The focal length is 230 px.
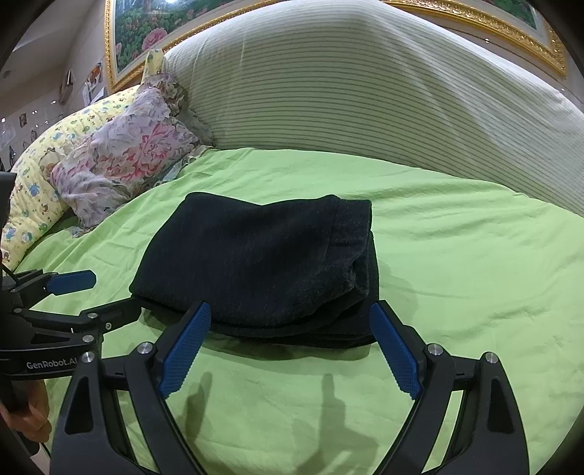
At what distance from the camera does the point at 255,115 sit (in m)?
0.439

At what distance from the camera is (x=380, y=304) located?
0.101 m

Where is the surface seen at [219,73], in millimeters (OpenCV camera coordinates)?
(-158, -379, 394)

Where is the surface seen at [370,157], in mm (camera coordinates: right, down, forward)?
(159, -160, 397)

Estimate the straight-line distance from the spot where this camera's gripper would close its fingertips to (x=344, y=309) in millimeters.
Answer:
41

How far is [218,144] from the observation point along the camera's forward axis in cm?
53.1

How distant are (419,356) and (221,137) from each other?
23.18 inches

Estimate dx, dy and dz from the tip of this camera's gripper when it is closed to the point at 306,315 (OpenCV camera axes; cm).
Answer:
(1.1, 1.5, 1.7)

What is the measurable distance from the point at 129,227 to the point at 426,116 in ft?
1.866

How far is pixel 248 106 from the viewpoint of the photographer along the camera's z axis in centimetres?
43.1

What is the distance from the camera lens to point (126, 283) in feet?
0.799

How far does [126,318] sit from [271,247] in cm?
13.9

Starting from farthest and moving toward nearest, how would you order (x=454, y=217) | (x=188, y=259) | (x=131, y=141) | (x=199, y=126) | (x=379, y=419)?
(x=199, y=126)
(x=131, y=141)
(x=454, y=217)
(x=188, y=259)
(x=379, y=419)

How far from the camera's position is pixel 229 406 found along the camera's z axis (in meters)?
0.141

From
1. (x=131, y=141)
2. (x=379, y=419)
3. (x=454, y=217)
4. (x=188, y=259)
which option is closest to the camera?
(x=379, y=419)

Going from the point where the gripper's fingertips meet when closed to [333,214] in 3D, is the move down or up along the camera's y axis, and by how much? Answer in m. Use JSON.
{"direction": "up", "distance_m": 0.058}

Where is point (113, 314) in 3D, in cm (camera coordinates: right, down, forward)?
(-13.2, 5.6, 12.4)

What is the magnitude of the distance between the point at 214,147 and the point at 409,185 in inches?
18.81

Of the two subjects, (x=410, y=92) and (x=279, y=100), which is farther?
(x=279, y=100)

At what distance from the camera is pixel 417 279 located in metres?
0.220

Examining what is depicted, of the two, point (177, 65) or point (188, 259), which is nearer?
point (188, 259)

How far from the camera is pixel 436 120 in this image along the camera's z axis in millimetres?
293

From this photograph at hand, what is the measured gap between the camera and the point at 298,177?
37.4 cm

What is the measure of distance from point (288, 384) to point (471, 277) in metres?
0.236

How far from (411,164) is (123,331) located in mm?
525

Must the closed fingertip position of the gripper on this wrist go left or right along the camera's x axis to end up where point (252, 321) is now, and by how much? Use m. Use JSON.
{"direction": "left", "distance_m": 0.028}

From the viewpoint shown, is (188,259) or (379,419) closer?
(379,419)
